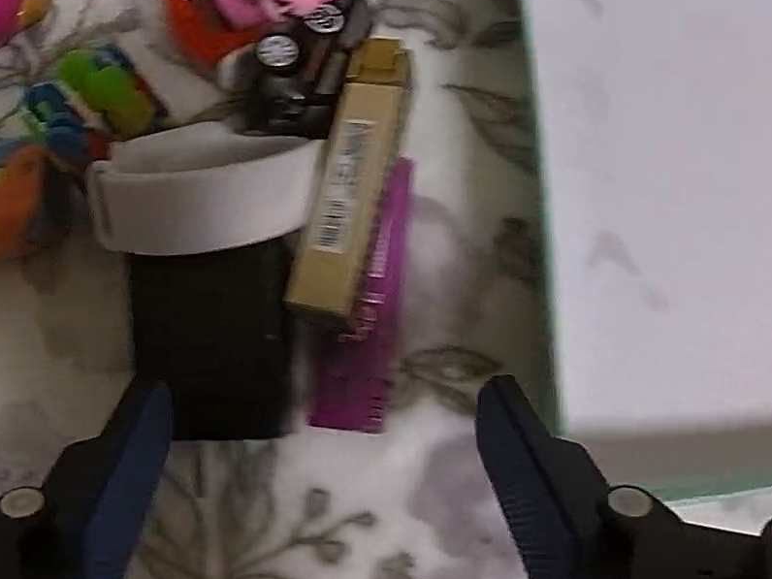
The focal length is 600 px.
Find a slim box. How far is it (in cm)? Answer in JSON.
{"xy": [371, 111], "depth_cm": 15.5}
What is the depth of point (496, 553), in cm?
14.0
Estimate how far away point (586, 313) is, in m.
0.157
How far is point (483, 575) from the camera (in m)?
0.138
